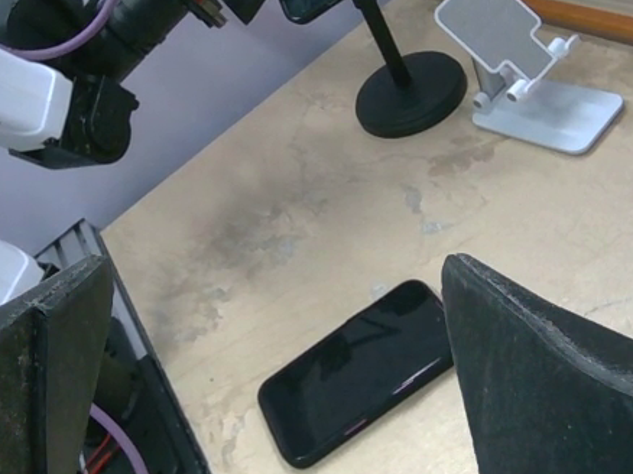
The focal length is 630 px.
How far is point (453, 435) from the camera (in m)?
0.39
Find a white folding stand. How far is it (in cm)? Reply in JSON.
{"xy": [549, 113], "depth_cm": 51.8}
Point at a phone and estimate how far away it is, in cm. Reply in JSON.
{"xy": [385, 354], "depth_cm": 43.7}
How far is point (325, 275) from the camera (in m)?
0.53
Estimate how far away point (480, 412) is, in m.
0.12
